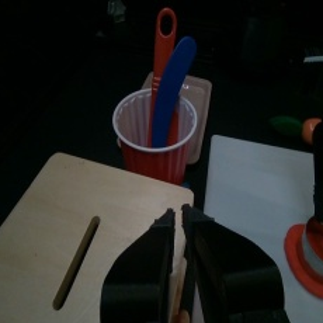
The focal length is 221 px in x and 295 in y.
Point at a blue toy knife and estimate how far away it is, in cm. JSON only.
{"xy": [177, 84], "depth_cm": 26.9}
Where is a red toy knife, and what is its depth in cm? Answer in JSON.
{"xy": [163, 42], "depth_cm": 25.9}
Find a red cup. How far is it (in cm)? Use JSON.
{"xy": [157, 165], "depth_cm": 23.3}
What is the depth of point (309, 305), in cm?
24.3
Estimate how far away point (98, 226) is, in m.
0.173
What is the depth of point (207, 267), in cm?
9.3
